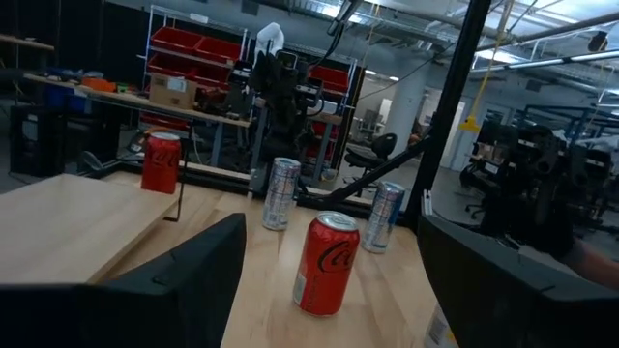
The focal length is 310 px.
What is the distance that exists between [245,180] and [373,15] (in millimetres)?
4740

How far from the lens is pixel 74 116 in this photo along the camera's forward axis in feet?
9.853

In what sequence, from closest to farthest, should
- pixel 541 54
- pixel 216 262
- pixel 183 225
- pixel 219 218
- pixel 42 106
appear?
pixel 216 262 < pixel 183 225 < pixel 219 218 < pixel 42 106 < pixel 541 54

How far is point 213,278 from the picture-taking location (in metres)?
0.074

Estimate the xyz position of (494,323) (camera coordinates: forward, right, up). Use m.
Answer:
(0.073, 0.043, -0.034)

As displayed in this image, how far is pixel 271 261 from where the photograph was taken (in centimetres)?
49.5

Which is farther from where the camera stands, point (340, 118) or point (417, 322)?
point (340, 118)

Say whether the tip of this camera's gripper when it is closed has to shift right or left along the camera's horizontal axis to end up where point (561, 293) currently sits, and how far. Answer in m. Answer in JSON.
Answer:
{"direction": "right", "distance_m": 0.038}

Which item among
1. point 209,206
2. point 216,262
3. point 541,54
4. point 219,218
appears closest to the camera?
point 216,262

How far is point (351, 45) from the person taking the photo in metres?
4.826

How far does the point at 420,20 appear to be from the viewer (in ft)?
15.485

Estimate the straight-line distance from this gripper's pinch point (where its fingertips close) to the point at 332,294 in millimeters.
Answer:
299

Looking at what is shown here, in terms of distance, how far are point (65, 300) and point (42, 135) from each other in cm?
377.5

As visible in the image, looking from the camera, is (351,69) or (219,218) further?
(351,69)

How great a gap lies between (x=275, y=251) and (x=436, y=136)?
1.569 feet

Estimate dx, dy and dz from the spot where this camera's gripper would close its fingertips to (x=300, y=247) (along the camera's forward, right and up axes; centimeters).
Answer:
(45.6, -3.0, -10.9)

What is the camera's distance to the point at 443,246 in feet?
0.305

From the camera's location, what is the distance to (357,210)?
2.623 feet

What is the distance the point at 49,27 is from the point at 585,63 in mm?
6923

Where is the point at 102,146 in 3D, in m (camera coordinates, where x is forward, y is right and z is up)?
(3.150, -2.126, 0.313)

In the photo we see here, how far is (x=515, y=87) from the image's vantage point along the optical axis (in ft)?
15.257

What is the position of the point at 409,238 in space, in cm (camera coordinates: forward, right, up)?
(74.1, 23.2, -14.5)

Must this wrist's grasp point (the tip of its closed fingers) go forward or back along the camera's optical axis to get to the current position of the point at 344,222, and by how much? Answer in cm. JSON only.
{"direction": "forward", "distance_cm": 27.5}

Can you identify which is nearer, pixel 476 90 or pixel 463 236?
pixel 463 236

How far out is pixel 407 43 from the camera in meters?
4.832

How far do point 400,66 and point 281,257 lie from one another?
494.0cm

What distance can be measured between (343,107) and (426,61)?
85.43 inches
